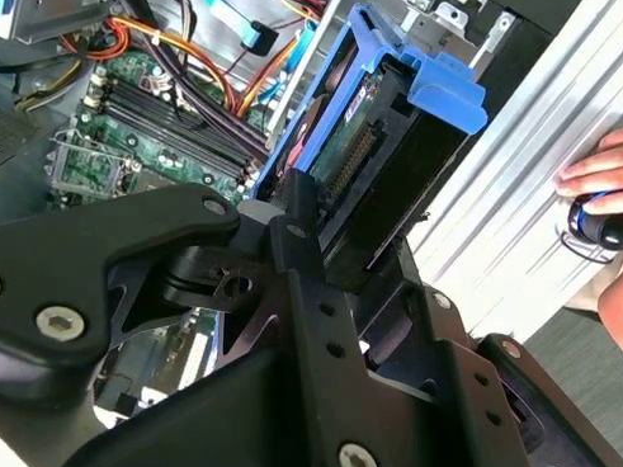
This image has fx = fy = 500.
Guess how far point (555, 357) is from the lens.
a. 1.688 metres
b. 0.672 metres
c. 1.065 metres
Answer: a.
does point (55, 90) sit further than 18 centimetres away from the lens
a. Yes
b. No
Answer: a.
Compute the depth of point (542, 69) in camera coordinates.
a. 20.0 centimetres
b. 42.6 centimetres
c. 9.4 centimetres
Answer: b.
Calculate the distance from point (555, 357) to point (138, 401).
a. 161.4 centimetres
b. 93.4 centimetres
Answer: a.
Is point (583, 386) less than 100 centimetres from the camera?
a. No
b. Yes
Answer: a.
